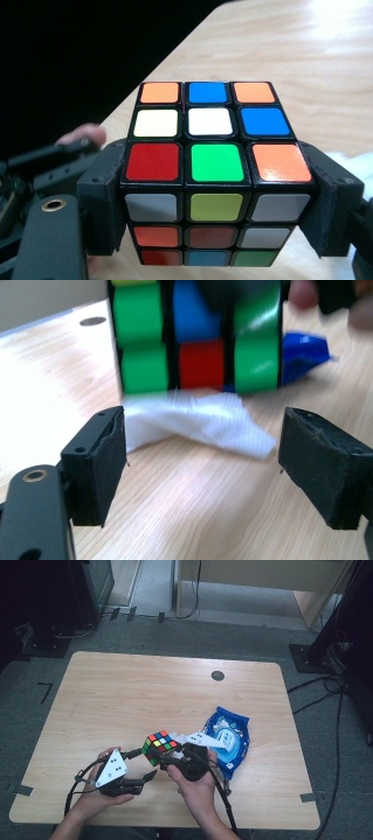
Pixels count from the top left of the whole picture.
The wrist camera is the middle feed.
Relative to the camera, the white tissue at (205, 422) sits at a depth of 8.4 inches.
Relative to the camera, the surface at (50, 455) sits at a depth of 8.3 inches.
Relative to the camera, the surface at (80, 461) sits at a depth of 2.7 inches.
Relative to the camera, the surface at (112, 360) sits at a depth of 13.3 inches.
